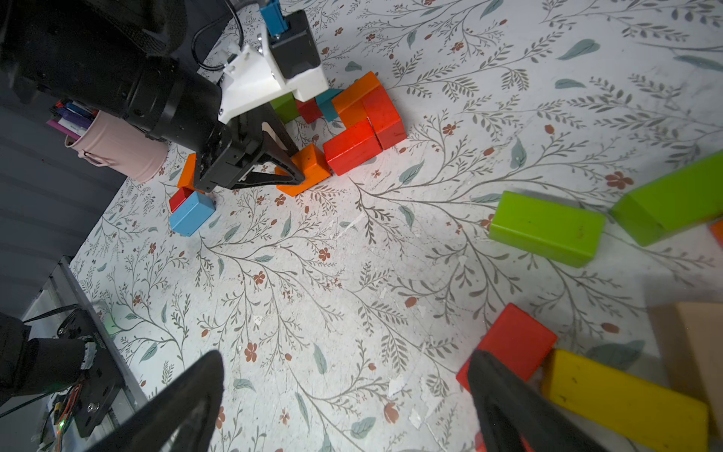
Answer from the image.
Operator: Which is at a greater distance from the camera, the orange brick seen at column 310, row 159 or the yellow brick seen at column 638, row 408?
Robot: The farther one is the orange brick.
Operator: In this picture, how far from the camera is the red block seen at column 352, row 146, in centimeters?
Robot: 27.6 centimeters or so.
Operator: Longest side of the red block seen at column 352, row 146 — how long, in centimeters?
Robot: I make the red block seen at column 352, row 146 about 5.8 centimeters.
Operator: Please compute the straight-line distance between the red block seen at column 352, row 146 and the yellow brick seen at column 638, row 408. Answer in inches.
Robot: Around 10.4 inches.
